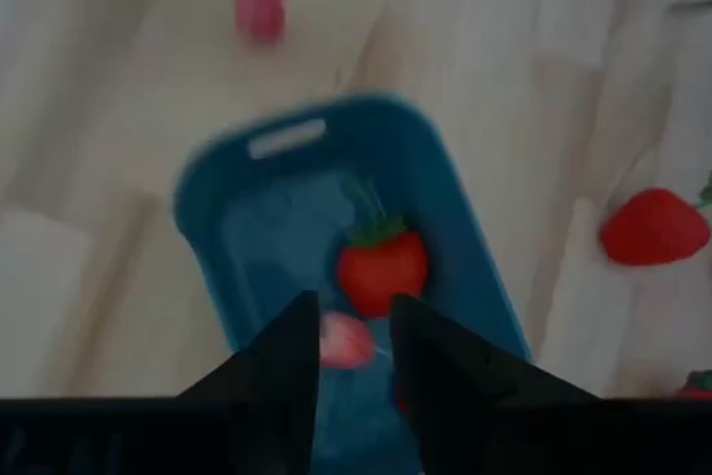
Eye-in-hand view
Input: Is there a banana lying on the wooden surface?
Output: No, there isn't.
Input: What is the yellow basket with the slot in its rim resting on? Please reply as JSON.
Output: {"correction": "the basket is blue, not yellow", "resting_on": "a light wood-look surface"}
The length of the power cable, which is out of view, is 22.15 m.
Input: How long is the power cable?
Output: 22.15 m
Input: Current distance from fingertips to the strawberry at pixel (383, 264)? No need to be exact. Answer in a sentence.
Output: From the fingertips, the distance to the strawberry at pixel (383, 264) comes to 79 millimeters.
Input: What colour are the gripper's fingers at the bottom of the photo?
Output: Black.
